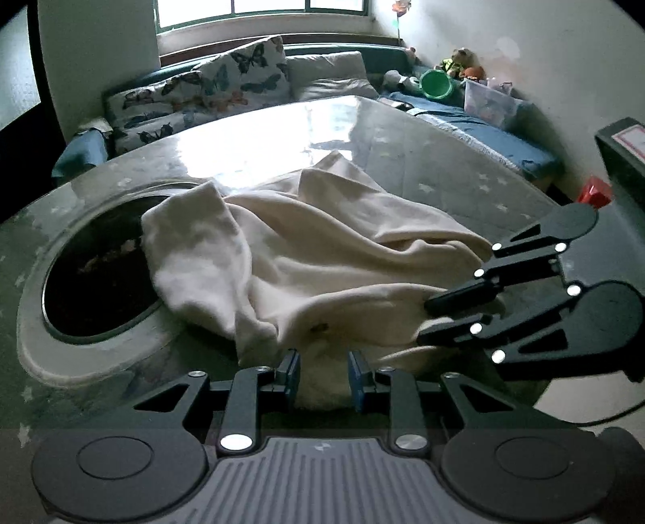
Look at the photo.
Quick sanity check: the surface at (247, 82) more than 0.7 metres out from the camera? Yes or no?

yes

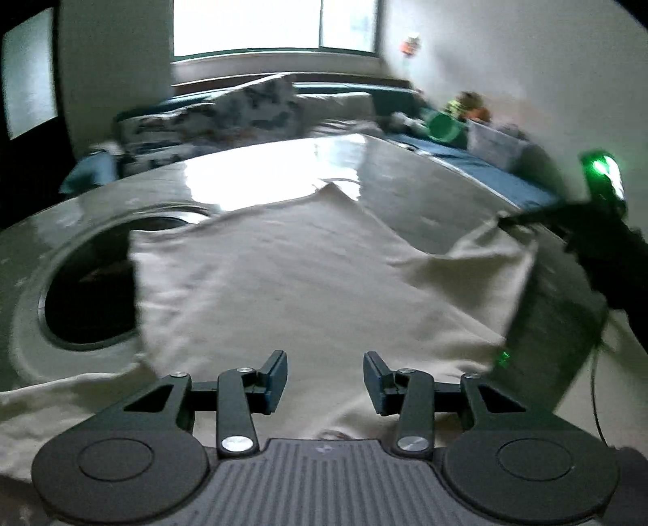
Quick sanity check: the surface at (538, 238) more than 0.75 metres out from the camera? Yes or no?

no

